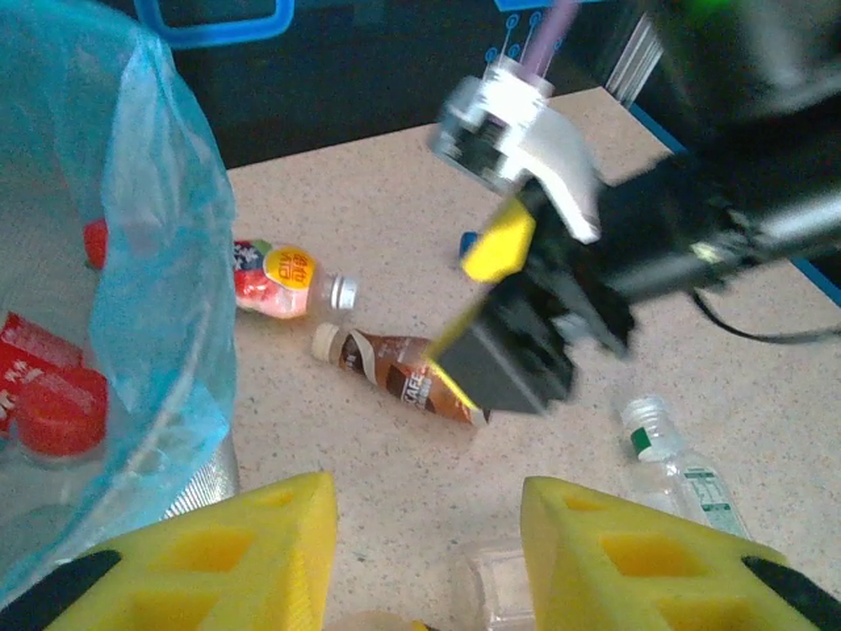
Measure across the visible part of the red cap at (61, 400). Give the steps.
Actual size ≈ 3.0 cm
Edges: (61, 371), (61, 455)
Apparent size = 455 − 371 = 84 px
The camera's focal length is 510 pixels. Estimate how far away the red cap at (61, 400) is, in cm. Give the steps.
Depth = focal length × actual size / apparent size = 510 × 3.0 / 84 = 18.2 cm
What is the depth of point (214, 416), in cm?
15.3
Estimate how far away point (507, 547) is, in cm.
35.5
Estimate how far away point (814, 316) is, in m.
0.610
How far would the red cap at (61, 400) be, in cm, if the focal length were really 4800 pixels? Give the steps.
Depth = focal length × actual size / apparent size = 4800 × 3.0 / 84 = 171.4 cm
